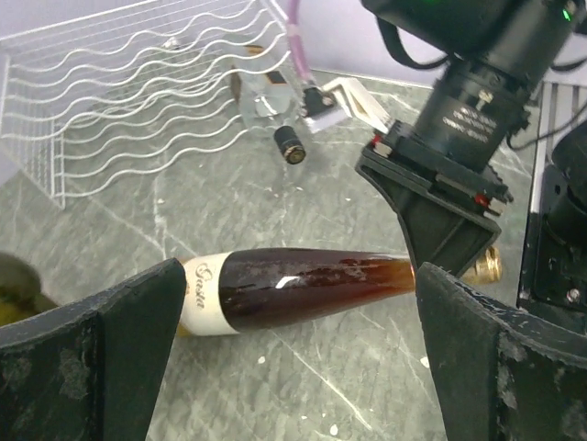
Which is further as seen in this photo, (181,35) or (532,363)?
(181,35)

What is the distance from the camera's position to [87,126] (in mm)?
654

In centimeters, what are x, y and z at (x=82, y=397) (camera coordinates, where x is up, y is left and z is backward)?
(-3.8, 4.5, -8.7)

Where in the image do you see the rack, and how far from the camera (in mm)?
(129, 92), 644 mm

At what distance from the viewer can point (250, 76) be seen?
1.849 ft

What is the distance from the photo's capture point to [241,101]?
576mm

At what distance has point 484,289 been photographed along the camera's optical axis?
40.6 cm

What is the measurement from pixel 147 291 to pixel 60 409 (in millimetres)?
43

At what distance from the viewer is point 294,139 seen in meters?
0.501

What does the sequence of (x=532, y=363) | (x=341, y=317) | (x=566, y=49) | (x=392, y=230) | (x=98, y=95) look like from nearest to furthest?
1. (x=532, y=363)
2. (x=341, y=317)
3. (x=392, y=230)
4. (x=566, y=49)
5. (x=98, y=95)

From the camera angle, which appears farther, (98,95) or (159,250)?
(98,95)

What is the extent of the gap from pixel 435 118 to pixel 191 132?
0.450m

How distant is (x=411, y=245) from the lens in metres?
0.270

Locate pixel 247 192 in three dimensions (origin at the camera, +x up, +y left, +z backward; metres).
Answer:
(0.037, 0.061, -0.532)

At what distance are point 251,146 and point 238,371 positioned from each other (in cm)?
32.3

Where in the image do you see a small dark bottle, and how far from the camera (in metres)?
(290,141), 0.498 metres

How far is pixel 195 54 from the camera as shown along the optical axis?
61.2cm

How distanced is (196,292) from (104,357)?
0.739ft

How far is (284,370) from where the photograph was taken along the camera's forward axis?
1.259 feet
